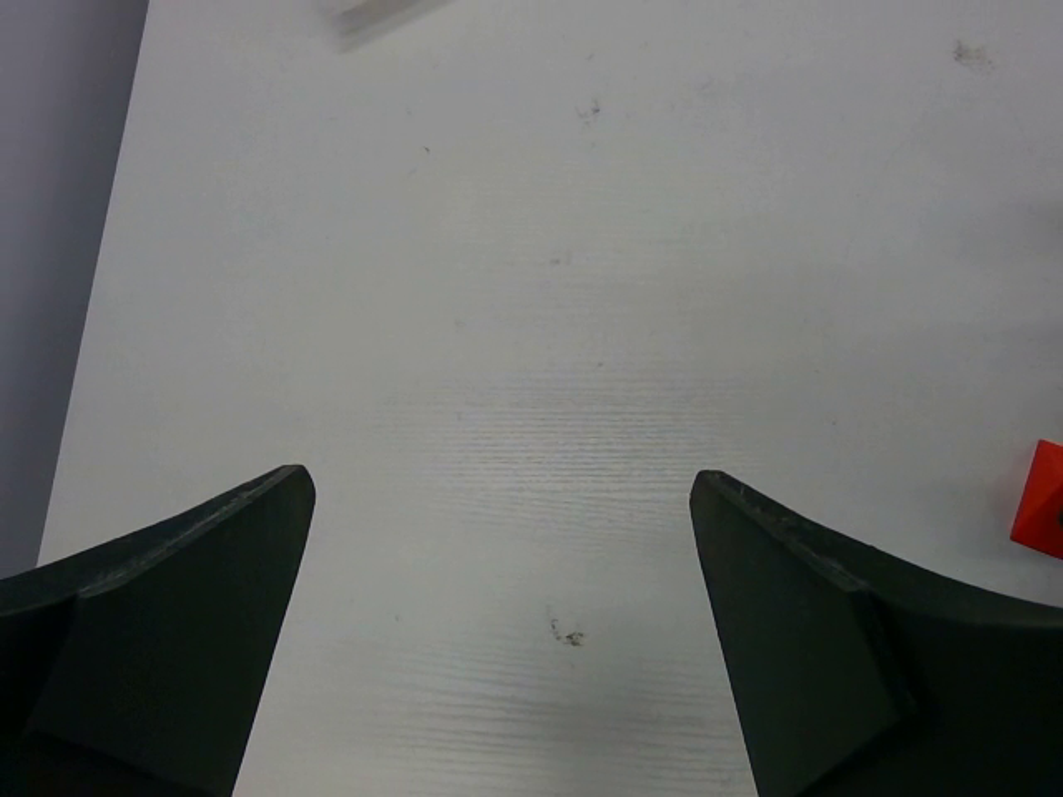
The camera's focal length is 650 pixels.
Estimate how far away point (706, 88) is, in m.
0.347
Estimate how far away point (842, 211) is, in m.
0.322
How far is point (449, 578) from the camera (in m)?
0.309
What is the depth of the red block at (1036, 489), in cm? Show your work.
Physical size ≈ 4.8 cm
Opposite edges: (1036, 442), (1036, 550)
Size in the image = 550 − 442 = 108 px
Depth = focal length × physical size / size in the image = 650 × 4.8 / 108 = 28.9 cm
